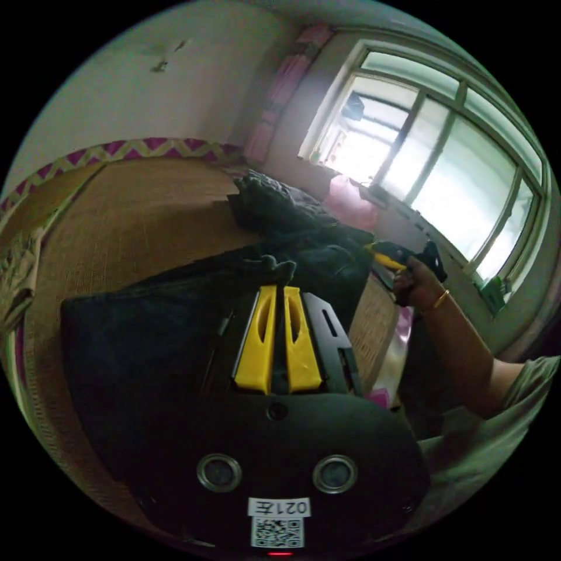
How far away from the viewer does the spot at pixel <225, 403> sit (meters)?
approximately 0.047 meters
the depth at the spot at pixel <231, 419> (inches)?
approximately 1.7 inches
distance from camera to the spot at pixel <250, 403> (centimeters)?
approximately 4.8 centimeters
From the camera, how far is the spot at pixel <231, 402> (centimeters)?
approximately 4.8 centimeters
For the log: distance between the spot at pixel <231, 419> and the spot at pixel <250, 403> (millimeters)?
approximately 9 millimeters
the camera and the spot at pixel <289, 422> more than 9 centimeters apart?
no
